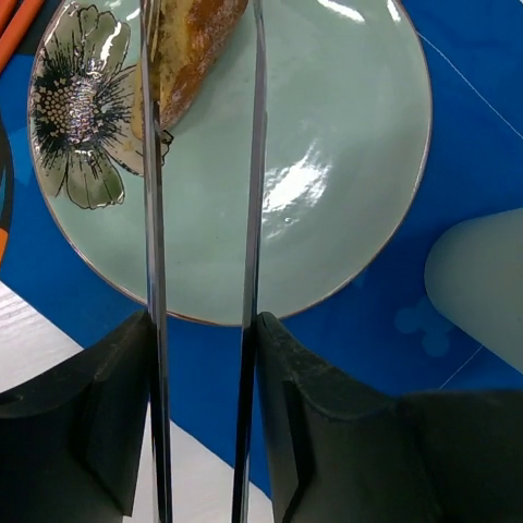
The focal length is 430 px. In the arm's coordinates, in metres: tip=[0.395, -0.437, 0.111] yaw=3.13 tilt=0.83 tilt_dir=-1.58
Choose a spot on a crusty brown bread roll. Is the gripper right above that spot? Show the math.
Crusty brown bread roll: at (197, 49)
Going straight down, the gripper lands at: (212, 289)
Offset right in the picture ≈ -0.004 m
Offset up in the picture ≈ 0.109 m
Picture right, in the arm's axes = (cos(yaw), sin(yaw)) = (cos(3.13), sin(3.13)) = (-1.000, 0.012)
Picture up, in the arm's axes = (-sin(yaw), cos(yaw)) = (-0.012, -1.000)
Move = offset right · picture right + offset up · picture up = -0.004 · (-1.000, 0.012) + 0.109 · (-0.012, -1.000) = (0.003, -0.109) m
New position = tip + move = (0.395, -0.437) + (0.003, -0.109) = (0.398, -0.546) m
Length of the move = √(0.003² + (-0.109)²) = 0.109 m
Lined up (within 0.02 m)? 0.109 ≥ 0.02, so no
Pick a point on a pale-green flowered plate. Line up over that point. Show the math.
Pale-green flowered plate: at (339, 196)
Going straight down, the gripper lands at: (212, 289)
Offset right in the picture ≈ 0.065 m
Offset up in the picture ≈ 0.048 m
Picture right, in the arm's axes = (cos(yaw), sin(yaw)) = (cos(3.13), sin(3.13)) = (-1.000, 0.012)
Picture up, in the arm's axes = (-sin(yaw), cos(yaw)) = (-0.012, -1.000)
Move = offset right · picture right + offset up · picture up = 0.065 · (-1.000, 0.012) + 0.048 · (-0.012, -1.000) = (-0.066, -0.047) m
New position = tip + move = (0.395, -0.437) + (-0.066, -0.047) = (0.329, -0.484) m
Length of the move = √((-0.066)² + (-0.047)²) = 0.081 m
Already lined up (within 0.02 m)? 0.081 ≥ 0.02, so no
